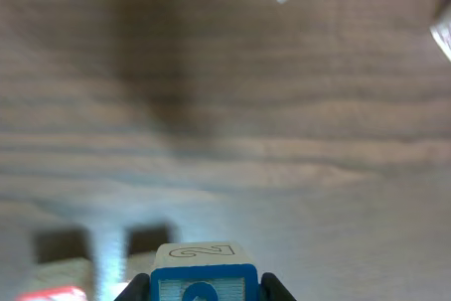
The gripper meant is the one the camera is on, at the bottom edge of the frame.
<question>Give the straight-line distance between the block @ (204, 277) and the tool tip. (in mm) Just the number.</question>
<answer>12</answer>
